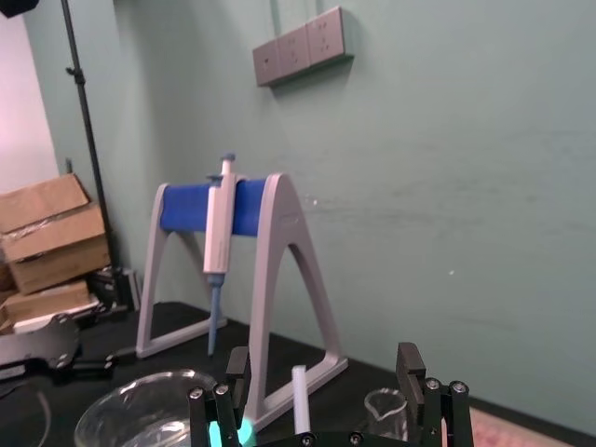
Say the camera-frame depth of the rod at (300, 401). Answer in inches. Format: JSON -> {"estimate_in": 7.3}
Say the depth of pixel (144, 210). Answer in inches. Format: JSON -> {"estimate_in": 60.1}
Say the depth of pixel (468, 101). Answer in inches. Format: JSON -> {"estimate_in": 23.7}
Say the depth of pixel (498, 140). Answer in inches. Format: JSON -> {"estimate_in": 22.9}
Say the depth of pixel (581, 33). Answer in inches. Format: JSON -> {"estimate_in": 19.3}
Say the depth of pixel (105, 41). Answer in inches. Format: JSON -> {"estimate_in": 58.2}
